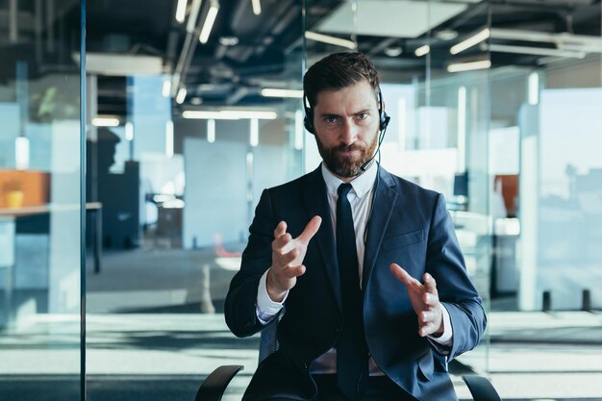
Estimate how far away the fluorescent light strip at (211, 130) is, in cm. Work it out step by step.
Endpoints: (211, 119), (210, 142)
Physical size ≈ 21.7 cm
Size in pixels = √((211 − 210)² + (142 − 119)²) = 23 px
Focal length ≈ 630 px
Depth = focal length × physical size / size in pixels = 630 × 21.7 / 23 = 594.4 cm
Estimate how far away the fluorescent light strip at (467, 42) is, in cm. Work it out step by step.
Endpoints: (450, 53), (490, 31)
Physical size ≈ 28.6 cm
Size in pixels = √((490 − 450)² + (53 − 31)²) = 46 px
Depth = focal length × physical size / size in pixels = 630 × 28.6 / 46 = 391.7 cm
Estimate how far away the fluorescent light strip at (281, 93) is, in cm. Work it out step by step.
Endpoints: (260, 92), (302, 94)
Physical size ≈ 40.0 cm
Size in pixels = √((302 − 260)² + (94 − 92)²) = 42 px
Depth = focal length × physical size / size in pixels = 630 × 40.0 / 42 = 600.0 cm
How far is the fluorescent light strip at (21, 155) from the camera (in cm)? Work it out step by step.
Endpoints: (22, 136), (22, 169)
Physical size ≈ 19.0 cm
Size in pixels = 169 − 136 = 33 px
Depth = focal length × physical size / size in pixels = 630 × 19.0 / 33 = 362.7 cm
